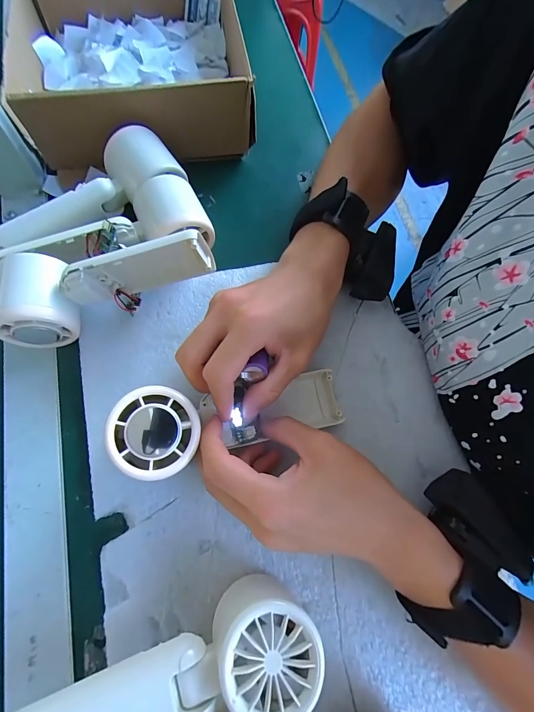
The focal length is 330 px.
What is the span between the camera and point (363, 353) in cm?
28.0

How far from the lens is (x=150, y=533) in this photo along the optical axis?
0.22 metres

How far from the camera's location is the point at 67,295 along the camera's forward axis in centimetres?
23.3

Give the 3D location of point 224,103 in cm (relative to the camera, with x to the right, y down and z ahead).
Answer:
(-3.9, -22.4, 28.8)

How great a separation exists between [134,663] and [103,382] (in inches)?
6.89

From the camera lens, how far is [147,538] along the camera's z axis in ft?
0.72

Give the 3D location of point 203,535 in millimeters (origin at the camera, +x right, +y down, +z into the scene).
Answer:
(-45, 127, 227)

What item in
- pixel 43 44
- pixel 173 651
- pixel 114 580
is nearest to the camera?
pixel 173 651

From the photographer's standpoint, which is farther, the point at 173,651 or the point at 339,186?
the point at 339,186

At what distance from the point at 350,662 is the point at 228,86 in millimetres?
441

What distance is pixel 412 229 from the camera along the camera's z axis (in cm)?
127.2

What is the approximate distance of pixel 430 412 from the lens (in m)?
0.27

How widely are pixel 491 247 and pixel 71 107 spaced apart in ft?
1.10

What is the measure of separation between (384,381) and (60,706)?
0.28 metres

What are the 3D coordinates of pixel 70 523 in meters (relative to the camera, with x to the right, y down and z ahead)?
(-0.142, 0.121, 0.227)

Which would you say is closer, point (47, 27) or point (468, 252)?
point (468, 252)

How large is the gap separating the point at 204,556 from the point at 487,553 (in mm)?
179

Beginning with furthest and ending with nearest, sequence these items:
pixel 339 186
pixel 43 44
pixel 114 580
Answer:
pixel 43 44, pixel 339 186, pixel 114 580

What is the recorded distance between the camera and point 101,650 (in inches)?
8.16

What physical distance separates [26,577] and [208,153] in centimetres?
39.3

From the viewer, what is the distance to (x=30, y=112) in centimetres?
25.7

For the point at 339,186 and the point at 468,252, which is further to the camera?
the point at 339,186

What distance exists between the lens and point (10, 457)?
0.24 meters
